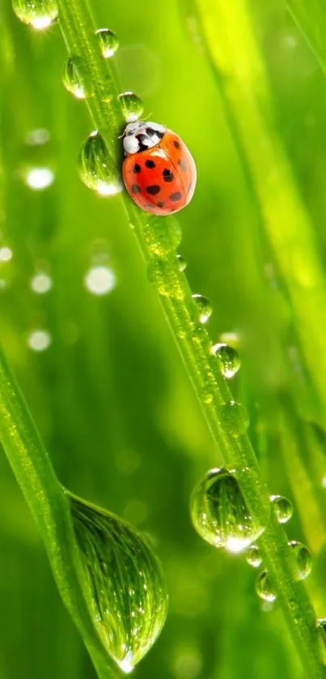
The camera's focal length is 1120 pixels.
i need the depth for the tiny water bead seen at (120, 582)
(in centimetres) A rough figure will do. Write numbers in words.

eight centimetres

i need the depth for the surface at (156, 333)
(in centimetres) A rough figure will do. Write numbers in words.

ten centimetres

i need the depth for the surface at (172, 433)
(in centimetres) A rough figure will do. Write numbers in words.

ten centimetres

i need the depth for the surface at (278, 87)
(in centimetres) A rough figure will do. Write numbers in words.

eleven centimetres

i need the depth for the surface at (269, 328)
(in centimetres) A rough figure will do. Write numbers in words.

ten centimetres

Please give distance of the surface at (156, 333) from the tiny water bead seen at (120, 582). (in centimetres) A rough figure will do. Write numbers in words.

three centimetres

How far is the surface at (278, 87) from the surface at (269, 328) (centimetres)? A rough figure will do. Write numbers in words.

two centimetres

